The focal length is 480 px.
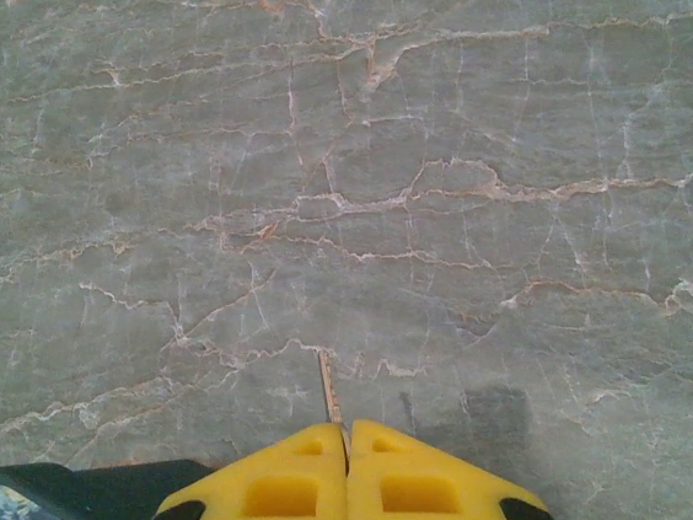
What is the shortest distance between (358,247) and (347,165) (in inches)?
1.42

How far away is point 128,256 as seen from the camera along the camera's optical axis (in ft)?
0.677

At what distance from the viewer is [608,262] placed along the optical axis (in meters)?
0.156

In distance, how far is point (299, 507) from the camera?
73 mm

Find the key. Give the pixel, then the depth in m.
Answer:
[328, 392], 0.165 m

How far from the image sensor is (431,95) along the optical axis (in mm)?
194

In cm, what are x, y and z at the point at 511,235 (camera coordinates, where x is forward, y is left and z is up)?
(16.7, -5.8, 0.9)

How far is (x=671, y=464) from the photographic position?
0.134 metres

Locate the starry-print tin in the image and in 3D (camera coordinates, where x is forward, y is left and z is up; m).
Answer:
(25, 516), at (0.095, 0.064, -0.051)

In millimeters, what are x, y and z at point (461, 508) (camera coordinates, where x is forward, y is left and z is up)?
(64, -16, -34)

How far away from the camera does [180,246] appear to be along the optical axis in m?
0.201

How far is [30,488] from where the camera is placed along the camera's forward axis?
9.8 cm

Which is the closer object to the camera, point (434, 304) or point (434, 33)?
point (434, 304)

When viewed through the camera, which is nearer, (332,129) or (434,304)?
(434,304)

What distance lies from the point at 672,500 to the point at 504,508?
10.5cm

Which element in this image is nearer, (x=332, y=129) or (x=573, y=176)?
(x=573, y=176)

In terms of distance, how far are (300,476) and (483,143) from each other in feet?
0.480

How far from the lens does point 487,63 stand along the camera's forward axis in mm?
192
